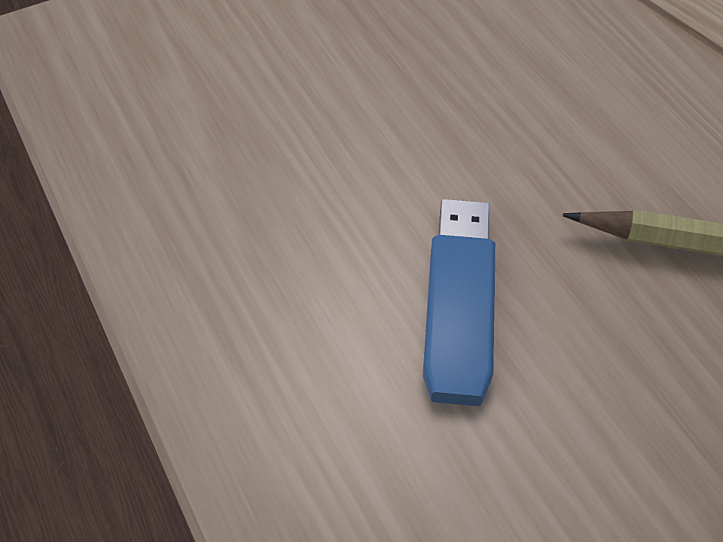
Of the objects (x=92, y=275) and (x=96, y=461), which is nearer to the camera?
(x=92, y=275)

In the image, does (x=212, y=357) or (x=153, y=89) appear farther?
(x=153, y=89)

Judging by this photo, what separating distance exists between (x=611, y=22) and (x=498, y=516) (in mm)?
158

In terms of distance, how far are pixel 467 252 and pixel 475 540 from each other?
2.63 inches

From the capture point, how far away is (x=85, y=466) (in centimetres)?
85.8

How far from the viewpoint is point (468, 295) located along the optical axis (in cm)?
20.1

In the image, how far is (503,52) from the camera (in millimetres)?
257

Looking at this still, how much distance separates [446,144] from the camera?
0.775ft

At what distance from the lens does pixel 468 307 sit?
199 mm

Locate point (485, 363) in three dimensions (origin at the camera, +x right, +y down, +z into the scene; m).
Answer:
(0.027, 0.020, 0.192)

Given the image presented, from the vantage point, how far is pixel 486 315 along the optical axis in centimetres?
19.8

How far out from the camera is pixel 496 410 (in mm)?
193

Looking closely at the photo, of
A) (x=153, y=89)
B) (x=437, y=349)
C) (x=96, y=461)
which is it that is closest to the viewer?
(x=437, y=349)

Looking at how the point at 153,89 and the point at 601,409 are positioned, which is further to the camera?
the point at 153,89

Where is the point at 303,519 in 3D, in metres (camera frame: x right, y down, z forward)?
(-0.012, 0.051, 0.179)

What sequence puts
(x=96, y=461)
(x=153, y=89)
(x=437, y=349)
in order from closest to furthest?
(x=437, y=349) → (x=153, y=89) → (x=96, y=461)

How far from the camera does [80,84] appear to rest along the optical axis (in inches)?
9.76

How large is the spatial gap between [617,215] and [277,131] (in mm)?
92

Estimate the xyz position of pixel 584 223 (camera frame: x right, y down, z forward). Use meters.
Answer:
(0.055, -0.012, 0.214)

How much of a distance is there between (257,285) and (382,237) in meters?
0.034

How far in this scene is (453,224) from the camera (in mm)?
214

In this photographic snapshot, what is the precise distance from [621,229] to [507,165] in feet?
0.121

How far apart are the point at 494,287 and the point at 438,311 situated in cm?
1.5
